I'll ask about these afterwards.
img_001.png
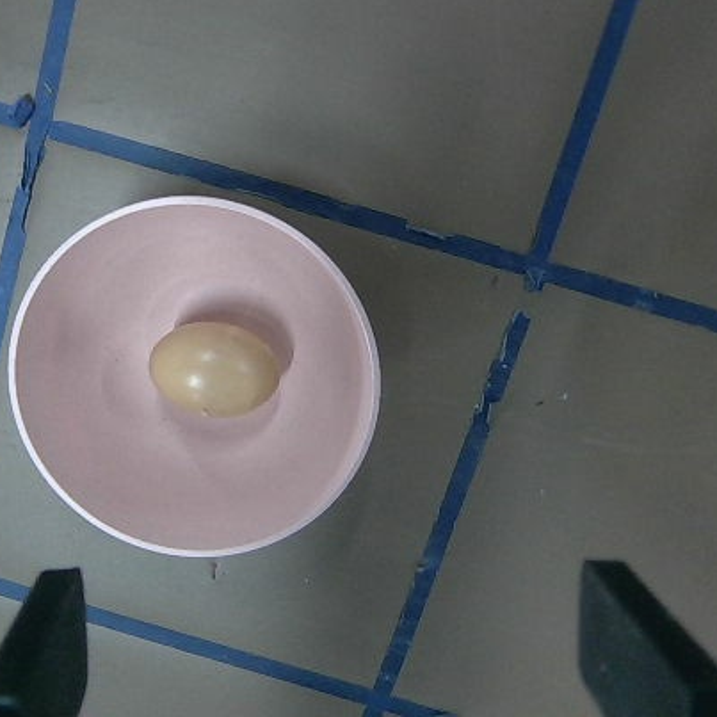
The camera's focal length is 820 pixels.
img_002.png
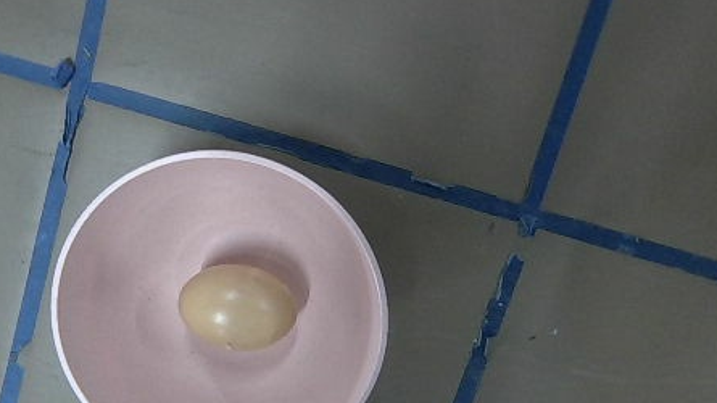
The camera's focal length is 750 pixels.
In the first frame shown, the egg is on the left.
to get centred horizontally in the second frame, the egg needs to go right.
